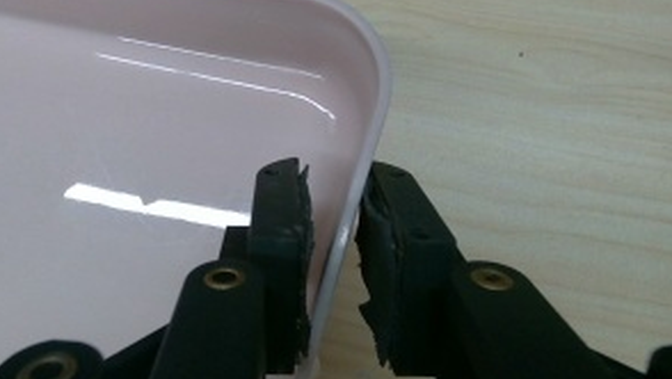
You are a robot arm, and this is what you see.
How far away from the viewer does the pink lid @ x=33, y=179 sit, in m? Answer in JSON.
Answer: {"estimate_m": 0.165}
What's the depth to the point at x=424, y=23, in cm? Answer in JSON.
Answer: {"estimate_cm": 21.7}
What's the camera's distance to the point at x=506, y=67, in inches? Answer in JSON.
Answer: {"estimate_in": 8.2}
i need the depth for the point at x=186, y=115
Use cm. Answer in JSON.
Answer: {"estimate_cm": 16.5}
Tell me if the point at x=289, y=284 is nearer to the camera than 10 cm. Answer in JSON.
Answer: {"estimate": true}
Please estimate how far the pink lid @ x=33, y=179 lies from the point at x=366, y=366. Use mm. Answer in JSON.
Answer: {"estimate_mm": 138}
